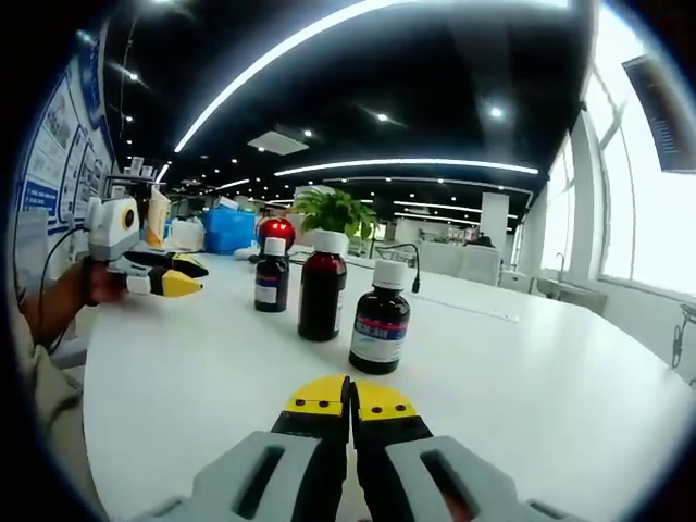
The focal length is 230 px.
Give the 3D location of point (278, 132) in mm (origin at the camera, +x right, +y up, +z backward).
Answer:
(-1419, 2397, -3377)

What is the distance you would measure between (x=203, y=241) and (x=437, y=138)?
3710 mm

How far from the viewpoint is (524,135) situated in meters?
2.31

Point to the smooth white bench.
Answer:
[566, 402]

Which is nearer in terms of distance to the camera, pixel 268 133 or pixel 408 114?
pixel 408 114

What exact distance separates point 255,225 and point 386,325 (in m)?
0.72

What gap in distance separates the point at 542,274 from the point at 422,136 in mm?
3009

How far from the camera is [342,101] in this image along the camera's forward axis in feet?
8.73

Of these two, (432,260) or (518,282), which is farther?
(518,282)

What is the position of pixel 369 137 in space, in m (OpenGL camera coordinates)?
(0.174, 2.265, -3.547)

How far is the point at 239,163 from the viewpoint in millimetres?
4857

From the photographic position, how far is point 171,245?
62.0 cm

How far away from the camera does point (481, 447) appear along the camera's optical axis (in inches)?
3.73

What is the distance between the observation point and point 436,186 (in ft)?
16.09

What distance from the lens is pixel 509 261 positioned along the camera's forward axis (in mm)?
4944

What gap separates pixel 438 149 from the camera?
11.481 feet

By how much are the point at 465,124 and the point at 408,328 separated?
350.1cm

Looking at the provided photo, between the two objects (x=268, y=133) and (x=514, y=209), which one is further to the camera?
(x=514, y=209)
